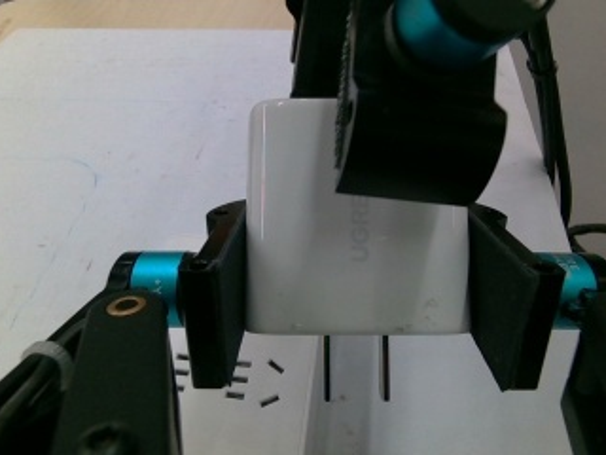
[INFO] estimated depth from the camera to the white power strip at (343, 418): 18.2 centimeters
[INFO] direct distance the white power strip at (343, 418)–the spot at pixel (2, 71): 42.9 centimeters
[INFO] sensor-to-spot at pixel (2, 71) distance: 38.8 centimeters
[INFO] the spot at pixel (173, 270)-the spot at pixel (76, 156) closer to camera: The spot at pixel (173, 270)
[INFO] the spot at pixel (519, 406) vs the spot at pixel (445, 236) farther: The spot at pixel (519, 406)
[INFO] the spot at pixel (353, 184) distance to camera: 7.7 centimeters
